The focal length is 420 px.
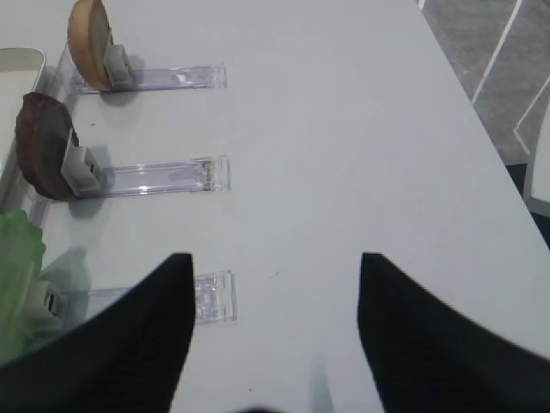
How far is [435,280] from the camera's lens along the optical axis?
1.144 feet

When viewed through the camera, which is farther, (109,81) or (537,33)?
(537,33)

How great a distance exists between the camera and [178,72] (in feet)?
1.64

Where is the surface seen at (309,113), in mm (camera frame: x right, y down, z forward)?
(35, -88, 461)

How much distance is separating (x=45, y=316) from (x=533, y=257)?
38.9cm

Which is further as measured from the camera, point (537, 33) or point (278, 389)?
point (537, 33)

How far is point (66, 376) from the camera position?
61 mm

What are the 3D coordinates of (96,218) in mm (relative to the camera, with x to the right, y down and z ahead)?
(-164, 22, 382)

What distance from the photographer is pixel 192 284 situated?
0.12m

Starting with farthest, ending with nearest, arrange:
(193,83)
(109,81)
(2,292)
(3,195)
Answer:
(193,83), (109,81), (3,195), (2,292)

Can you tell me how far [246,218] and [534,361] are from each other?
0.32 meters

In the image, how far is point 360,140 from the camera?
1.434 ft

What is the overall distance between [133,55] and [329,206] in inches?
12.44

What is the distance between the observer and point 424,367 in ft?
0.25

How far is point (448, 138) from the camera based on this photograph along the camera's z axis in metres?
0.44

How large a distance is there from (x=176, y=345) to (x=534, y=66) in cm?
194.2

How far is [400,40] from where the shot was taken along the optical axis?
1.766ft
